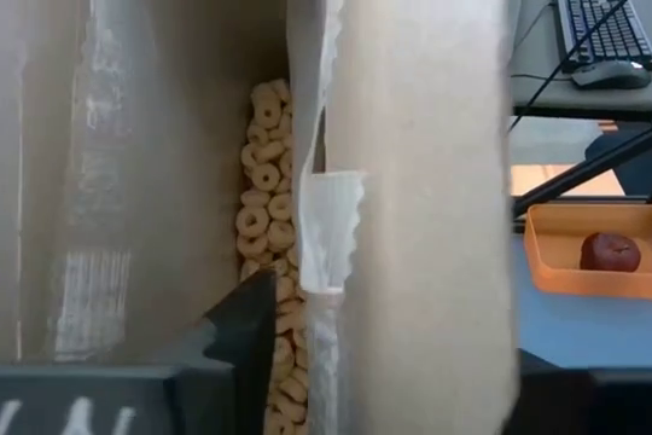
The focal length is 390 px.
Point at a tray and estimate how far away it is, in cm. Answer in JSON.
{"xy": [581, 261], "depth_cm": 55.3}
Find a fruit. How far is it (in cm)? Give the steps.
Pixel: (611, 251)
Edge pixels: (609, 271), (611, 233)
Size in pixels = √((611 − 609)² + (271 − 233)²) = 38 px
Actual size ≈ 5.3 cm
Distance from the camera = focal length × actual size / size in pixels = 390 × 5.3 / 38 = 54.4 cm
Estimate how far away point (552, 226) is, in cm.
61.3
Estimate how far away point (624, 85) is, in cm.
76.2
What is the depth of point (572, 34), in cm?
85.4
